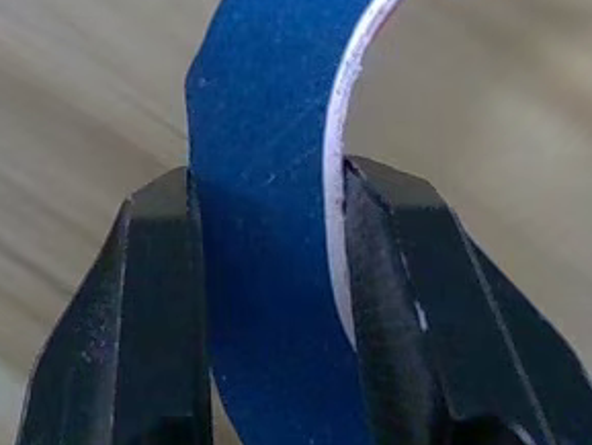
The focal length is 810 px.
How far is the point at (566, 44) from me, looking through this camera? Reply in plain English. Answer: The depth is 142 millimeters.
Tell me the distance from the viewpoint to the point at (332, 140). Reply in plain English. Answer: It's 95 millimeters away.
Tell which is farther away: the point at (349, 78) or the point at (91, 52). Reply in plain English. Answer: The point at (91, 52) is further.
